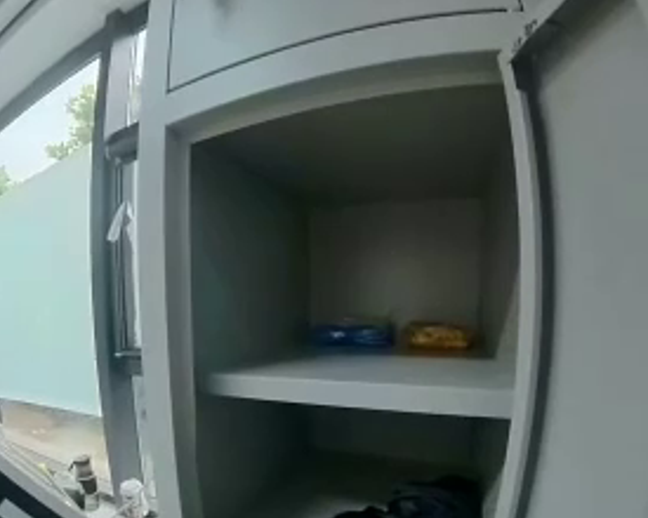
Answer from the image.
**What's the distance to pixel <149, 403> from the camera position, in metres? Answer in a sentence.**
In camera coordinates, pixel <149, 403> has a depth of 0.249 metres.

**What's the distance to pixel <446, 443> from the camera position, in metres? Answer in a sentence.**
In camera coordinates, pixel <446, 443> has a depth of 0.534 metres.

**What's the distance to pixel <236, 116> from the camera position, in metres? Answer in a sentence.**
In camera coordinates, pixel <236, 116> has a depth of 0.269 metres.

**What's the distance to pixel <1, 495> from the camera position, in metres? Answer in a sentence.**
In camera coordinates, pixel <1, 495> has a depth of 0.093 metres.

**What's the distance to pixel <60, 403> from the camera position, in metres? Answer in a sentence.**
In camera coordinates, pixel <60, 403> has a depth of 1.342 metres.

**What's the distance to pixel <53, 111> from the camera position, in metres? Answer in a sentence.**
In camera coordinates, pixel <53, 111> has a depth of 1.555 metres.

